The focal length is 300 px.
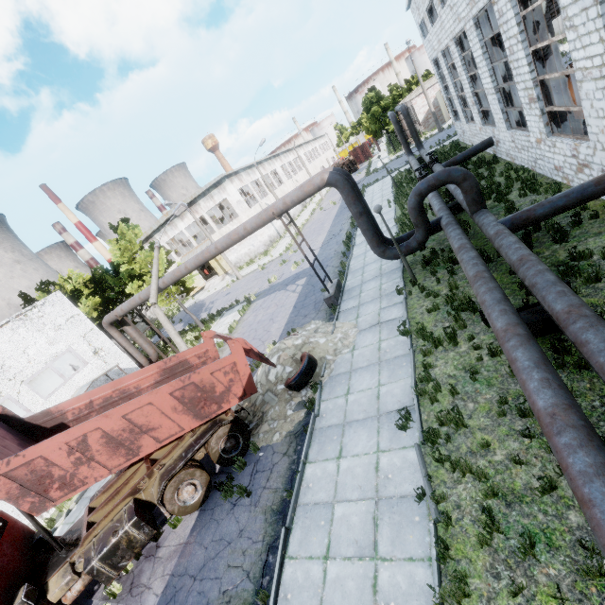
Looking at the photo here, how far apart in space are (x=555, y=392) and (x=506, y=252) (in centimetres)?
481

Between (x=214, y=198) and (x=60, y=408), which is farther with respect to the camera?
(x=214, y=198)

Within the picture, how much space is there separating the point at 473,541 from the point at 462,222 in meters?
11.6

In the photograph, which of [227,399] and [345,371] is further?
[345,371]

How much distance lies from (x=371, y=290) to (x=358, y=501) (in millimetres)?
8897

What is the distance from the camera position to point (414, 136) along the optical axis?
27750 millimetres

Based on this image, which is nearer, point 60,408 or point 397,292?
point 60,408

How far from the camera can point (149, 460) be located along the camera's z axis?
8.91 m

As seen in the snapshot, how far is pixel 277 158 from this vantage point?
5134 cm

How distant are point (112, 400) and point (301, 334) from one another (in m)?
7.11

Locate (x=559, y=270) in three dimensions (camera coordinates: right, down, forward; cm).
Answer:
(675, -83, 796)

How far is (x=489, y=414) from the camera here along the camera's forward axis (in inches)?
243

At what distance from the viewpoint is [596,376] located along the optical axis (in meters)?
5.62

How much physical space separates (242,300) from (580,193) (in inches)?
848

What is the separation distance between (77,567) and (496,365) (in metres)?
11.1

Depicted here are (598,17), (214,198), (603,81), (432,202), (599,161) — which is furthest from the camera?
(214,198)

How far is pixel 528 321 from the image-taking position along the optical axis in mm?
6805

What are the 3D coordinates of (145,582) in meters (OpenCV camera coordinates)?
(-3.98, 7.08, 7.64)

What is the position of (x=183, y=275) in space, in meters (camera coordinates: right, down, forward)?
(-6.11, -1.39, 15.57)

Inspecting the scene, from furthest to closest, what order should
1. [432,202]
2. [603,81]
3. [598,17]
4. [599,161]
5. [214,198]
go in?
[214,198]
[432,202]
[599,161]
[603,81]
[598,17]

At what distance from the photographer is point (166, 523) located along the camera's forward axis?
8398 mm

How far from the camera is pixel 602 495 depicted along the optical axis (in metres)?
3.39

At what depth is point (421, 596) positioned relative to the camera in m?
4.55
